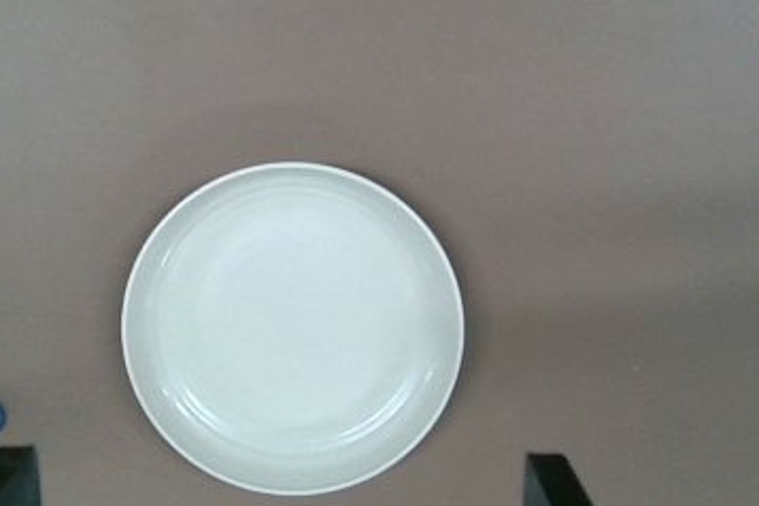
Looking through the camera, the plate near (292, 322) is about 19.5 inches away.
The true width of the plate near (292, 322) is 7.8 inches.
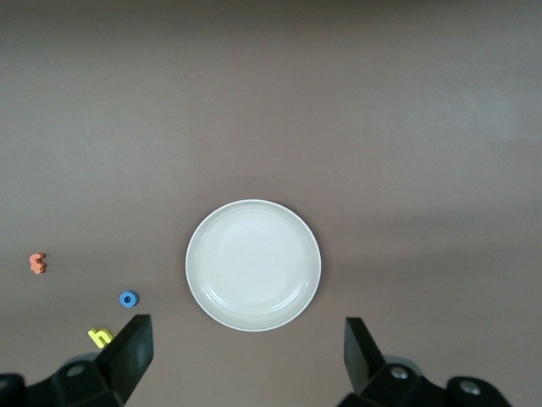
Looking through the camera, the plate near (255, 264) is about 19.6 inches away.
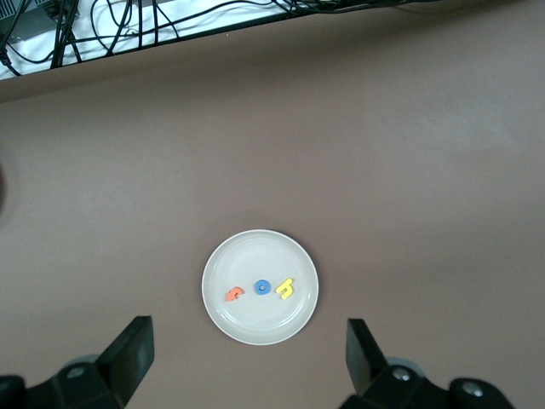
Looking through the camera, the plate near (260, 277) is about 22.8 inches away.
